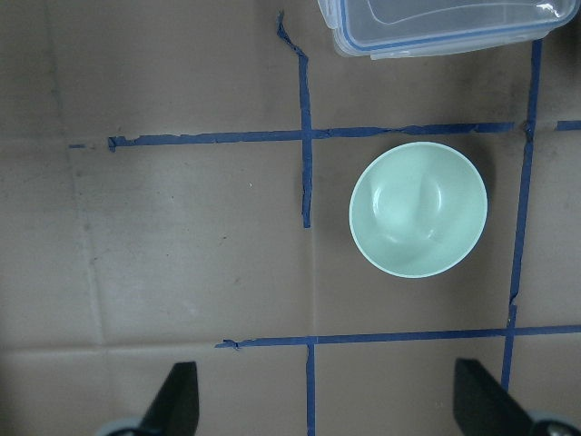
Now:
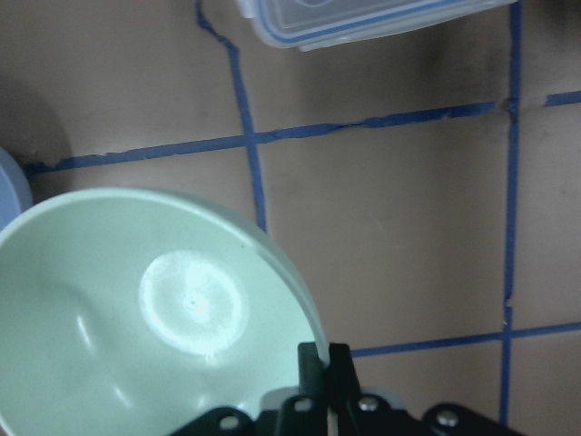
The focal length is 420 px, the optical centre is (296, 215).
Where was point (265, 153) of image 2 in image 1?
[318, 148]
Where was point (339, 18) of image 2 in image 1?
[403, 37]
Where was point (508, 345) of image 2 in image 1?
[511, 341]
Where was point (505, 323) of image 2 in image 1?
[509, 320]
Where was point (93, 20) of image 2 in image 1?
[188, 20]
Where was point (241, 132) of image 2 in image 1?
[299, 127]
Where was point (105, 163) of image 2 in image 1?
[179, 143]
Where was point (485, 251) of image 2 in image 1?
[497, 251]
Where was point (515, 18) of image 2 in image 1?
[535, 55]
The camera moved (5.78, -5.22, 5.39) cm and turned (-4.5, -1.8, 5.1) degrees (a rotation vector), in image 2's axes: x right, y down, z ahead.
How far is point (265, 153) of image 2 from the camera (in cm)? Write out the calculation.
Same point in image 1: (318, 148)
Lens distortion: small
Without the rotation = (318, 148) rotated by (4.5, 1.8, -5.1) degrees = (324, 111)
Shift in x = 324 - 265 = 59 px
Pixels from centre = 324 - 296 = 28 px
Depth = (focal length * move right - pixels from centre * move ahead) / shift = (420 * 5.78 - 28 * 5.39) / 59 = (2427.6 - 150.92) / 59 = 2276.68 / 59 = 38.6 cm
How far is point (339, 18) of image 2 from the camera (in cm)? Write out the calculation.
Same point in image 1: (403, 37)
Lens distortion: small
Without the rotation = (403, 37) rotated by (4.5, 1.8, -5.1) degrees = (403, -15)
Shift in x = 403 - 339 = 64 px
Pixels from centre = 403 - 296 = 107 px
Depth = (focal length * move right - pixels from centre * move ahead) / shift = (420 * 5.78 - 107 * 5.39) / 64 = (2427.6 - 576.73) / 64 = 1850.87 / 64 = 28.9 cm
